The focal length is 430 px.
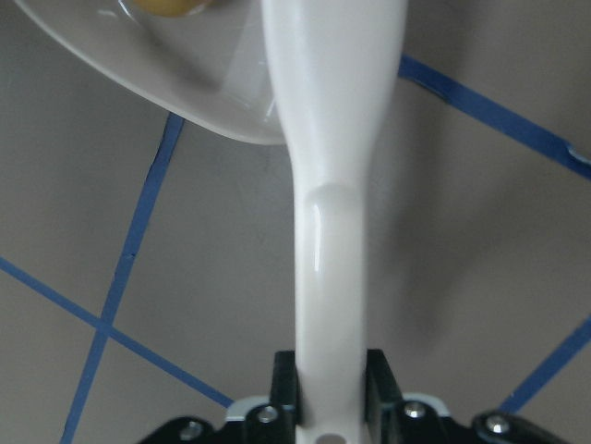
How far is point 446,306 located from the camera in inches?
8.89

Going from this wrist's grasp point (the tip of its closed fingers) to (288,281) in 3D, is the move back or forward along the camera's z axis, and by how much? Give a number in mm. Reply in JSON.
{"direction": "forward", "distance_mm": 87}

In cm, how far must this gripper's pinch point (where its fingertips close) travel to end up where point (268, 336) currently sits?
10.9

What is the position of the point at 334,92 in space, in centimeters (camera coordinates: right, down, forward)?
(1.0, -3.7, 12.6)

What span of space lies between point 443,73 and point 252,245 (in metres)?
0.133

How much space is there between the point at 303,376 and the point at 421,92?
13.3 cm

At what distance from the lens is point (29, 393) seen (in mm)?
341

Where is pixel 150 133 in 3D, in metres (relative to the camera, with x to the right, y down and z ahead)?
(-0.084, -0.047, 0.238)

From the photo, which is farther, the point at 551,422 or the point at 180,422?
the point at 551,422

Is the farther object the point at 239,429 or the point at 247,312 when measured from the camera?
the point at 247,312

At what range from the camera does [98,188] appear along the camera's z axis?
260 mm

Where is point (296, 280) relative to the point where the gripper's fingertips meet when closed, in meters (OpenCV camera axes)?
(-0.012, -0.040, -0.021)

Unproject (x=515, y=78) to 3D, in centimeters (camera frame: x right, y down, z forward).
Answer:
(9.0, -5.9, 17.9)

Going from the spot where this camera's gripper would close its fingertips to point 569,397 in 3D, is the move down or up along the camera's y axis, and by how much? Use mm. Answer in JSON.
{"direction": "down", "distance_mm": 35}

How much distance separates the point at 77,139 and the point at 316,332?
19.9 centimetres

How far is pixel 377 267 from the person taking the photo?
0.229m

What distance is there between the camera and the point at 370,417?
141 mm

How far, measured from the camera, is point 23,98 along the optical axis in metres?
0.252

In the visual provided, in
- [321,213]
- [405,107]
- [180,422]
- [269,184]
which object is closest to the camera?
[180,422]

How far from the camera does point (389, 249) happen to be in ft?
0.733

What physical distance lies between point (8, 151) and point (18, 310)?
12.0 cm

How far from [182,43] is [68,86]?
7.8cm

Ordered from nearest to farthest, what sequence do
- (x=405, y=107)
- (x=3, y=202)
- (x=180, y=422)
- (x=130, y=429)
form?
(x=180, y=422) < (x=405, y=107) < (x=3, y=202) < (x=130, y=429)

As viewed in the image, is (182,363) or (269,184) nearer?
(269,184)

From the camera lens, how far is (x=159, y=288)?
0.893ft

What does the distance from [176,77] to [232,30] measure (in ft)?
0.126

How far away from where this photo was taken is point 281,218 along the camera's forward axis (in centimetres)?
23.4
